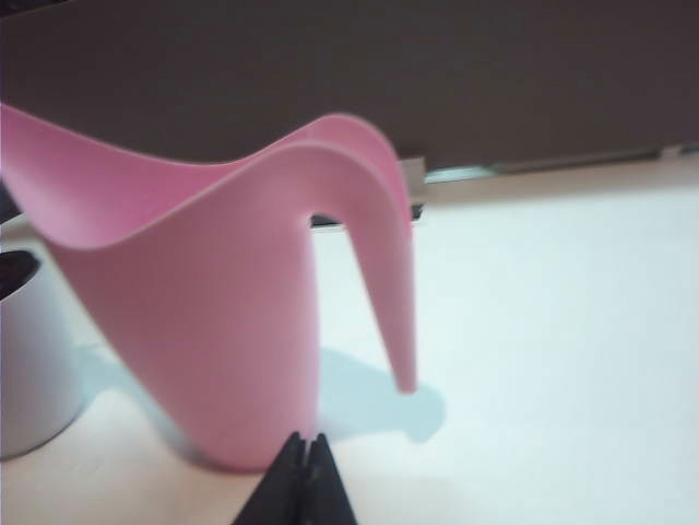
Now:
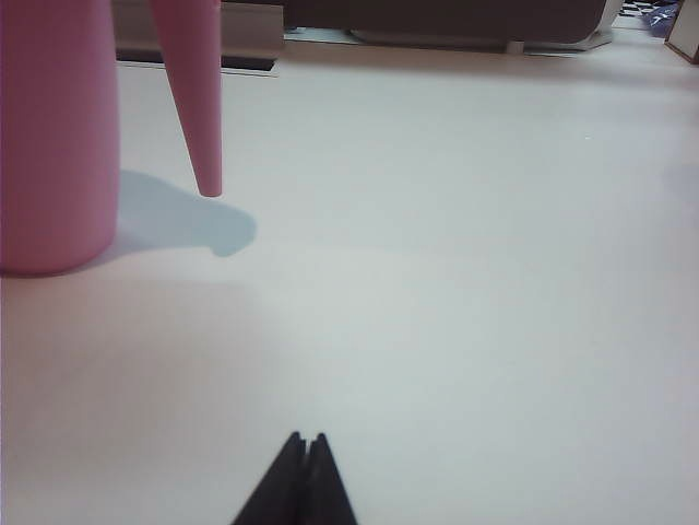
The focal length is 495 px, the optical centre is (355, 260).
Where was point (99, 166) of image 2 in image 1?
[310, 373]
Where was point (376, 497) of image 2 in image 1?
out of view
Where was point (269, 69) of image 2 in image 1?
[418, 217]
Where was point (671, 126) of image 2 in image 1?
out of view
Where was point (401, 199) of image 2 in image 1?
[591, 358]
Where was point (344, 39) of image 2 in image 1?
[483, 172]
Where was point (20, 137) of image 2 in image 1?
[252, 365]
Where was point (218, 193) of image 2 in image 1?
[416, 389]
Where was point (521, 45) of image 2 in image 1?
[678, 150]
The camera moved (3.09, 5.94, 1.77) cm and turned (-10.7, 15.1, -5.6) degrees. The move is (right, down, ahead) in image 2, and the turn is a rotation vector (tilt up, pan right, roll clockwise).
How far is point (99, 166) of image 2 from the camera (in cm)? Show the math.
In image 1: (310, 373)
Lens distortion: small
Without the rotation = (310, 373) rotated by (10.7, -15.1, 5.6) degrees = (168, 271)
Shift in y = 271 - 166 = 105 px
Pixels from centre = 271 - 260 = 11 px
Depth = (focal length × move down - pixels from centre × move ahead) / shift = (495 × 5.94 - 11 × 1.77) / 105 = (2940.3 - 19.47) / 105 = 2920.83 / 105 = 27.8 cm
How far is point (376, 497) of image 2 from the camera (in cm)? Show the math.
In image 1: out of view, so can't triangulate
Estimated depth ≈ 20.7 cm
